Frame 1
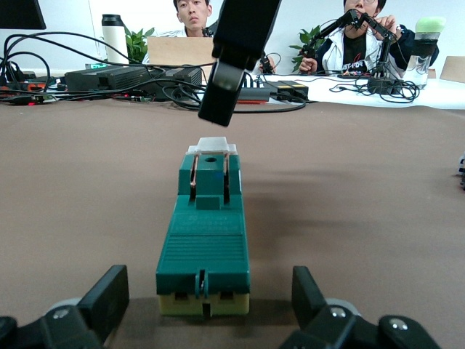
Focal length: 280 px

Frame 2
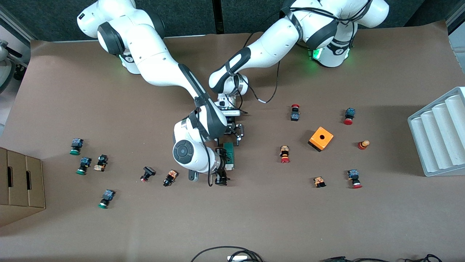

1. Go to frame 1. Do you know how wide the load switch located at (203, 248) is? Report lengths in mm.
43mm
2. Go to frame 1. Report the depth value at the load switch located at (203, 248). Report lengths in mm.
144mm
